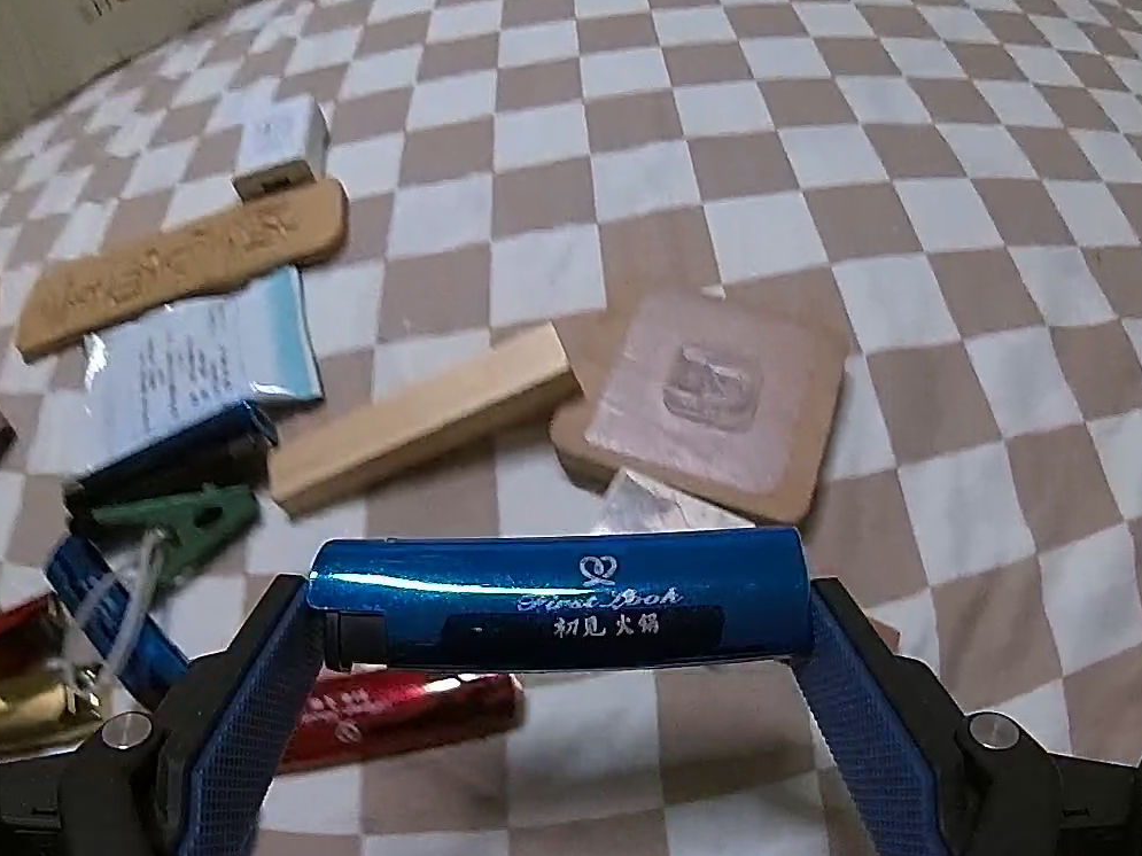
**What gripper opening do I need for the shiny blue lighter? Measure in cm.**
2.0

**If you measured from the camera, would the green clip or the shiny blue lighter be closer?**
shiny blue lighter

